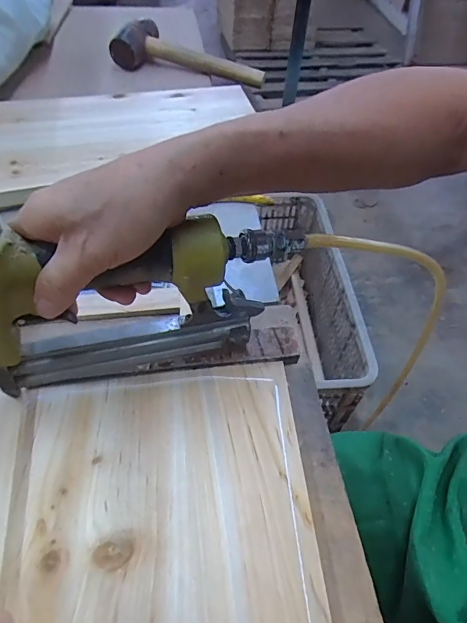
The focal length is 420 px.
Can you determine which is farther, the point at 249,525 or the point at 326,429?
the point at 326,429

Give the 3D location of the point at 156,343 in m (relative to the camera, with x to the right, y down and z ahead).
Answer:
(-0.063, 0.026, 0.344)

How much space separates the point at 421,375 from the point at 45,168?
1.06 metres

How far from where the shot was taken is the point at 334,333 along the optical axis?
1.03 meters

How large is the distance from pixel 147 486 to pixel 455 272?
142.3 cm

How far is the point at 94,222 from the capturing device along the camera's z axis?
9.08 inches

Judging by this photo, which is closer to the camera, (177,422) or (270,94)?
(177,422)

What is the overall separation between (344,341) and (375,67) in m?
2.05

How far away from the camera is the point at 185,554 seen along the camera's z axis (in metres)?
0.29

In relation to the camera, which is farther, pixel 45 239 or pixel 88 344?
pixel 88 344

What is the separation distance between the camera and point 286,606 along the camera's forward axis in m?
0.27

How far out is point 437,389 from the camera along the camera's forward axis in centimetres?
115.5

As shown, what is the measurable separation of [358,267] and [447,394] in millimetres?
565

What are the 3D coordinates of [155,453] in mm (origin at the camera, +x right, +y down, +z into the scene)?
(-61, 111, 330)

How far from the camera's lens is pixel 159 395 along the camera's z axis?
0.36m

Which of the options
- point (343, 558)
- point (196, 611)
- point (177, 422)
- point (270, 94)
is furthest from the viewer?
point (270, 94)

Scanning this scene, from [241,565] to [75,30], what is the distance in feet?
3.83

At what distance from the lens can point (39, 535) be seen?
11.41 inches

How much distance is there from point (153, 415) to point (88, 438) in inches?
2.11

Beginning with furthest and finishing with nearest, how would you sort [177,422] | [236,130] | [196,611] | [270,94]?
[270,94] > [177,422] > [196,611] > [236,130]

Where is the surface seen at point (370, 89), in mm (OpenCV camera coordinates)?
(86, -139, 264)

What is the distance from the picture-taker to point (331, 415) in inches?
36.19

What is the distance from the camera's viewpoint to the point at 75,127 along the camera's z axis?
59.1 cm
